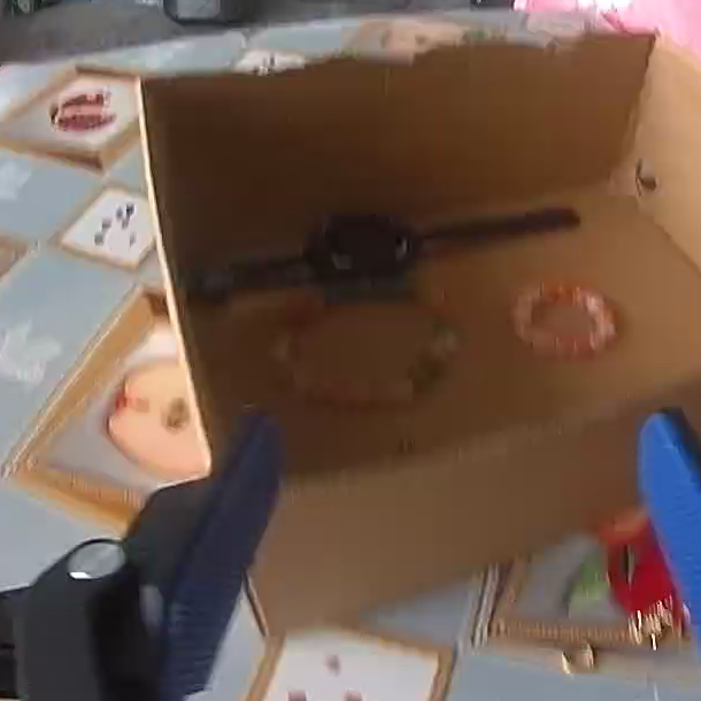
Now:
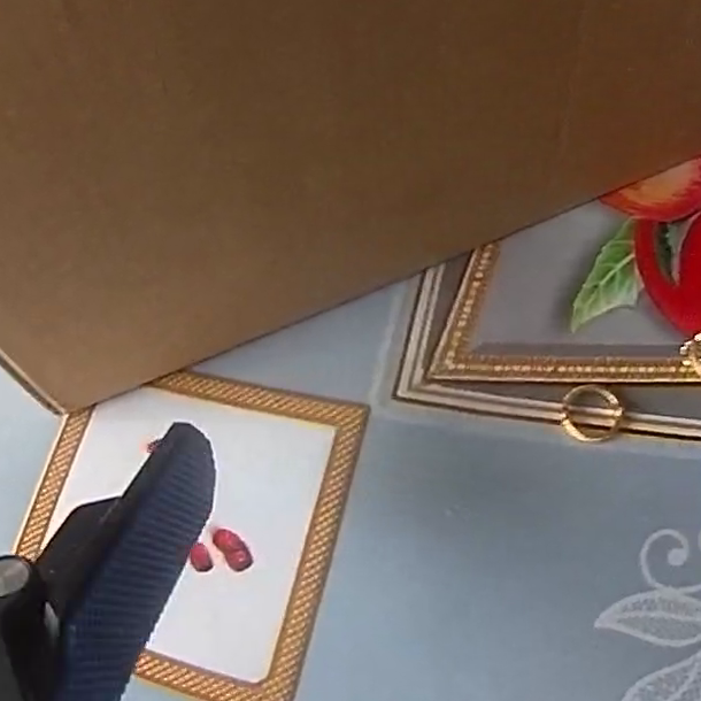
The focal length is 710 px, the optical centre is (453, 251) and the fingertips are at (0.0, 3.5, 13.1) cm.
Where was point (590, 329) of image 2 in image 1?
[579, 610]
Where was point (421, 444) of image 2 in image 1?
[486, 670]
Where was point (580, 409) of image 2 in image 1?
[572, 655]
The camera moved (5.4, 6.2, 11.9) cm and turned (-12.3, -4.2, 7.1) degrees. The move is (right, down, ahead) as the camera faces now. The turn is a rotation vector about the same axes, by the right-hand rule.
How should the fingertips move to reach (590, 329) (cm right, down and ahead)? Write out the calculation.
Match in image 1: (579, 610)
Lens distortion: too large to triangulate
Estimated depth ~ 15.9 cm
Right of the camera = (x - centre x) * depth / focal length = (590 - 453) * 15.9 / 710 = 3.1 cm
Down from the camera = (y - centre y) * depth / focal length = (329 - 251) * 15.9 / 710 = 1.7 cm
From the fingertips = (right, down, depth) - fingertips = (3.1, 1.7, 15.9) - (0.0, 3.5, 13.1) = (3.1, -1.8, 2.8) cm
Would closing now pinch that exact spot? no
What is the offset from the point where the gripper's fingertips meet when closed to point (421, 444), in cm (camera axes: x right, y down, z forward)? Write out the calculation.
Match in image 1: (486, 670)
Lens distortion: too large to triangulate
Estimated depth ~ 14.5 cm
Right of the camera ~ -0.7 cm
Down from the camera ~ 4.1 cm
From the fingertips = (right, down, depth) - fingertips = (-0.7, 4.1, 14.5) - (0.0, 3.5, 13.1) = (-0.7, 0.6, 1.4) cm
Would closing now pinch that exact spot? maybe
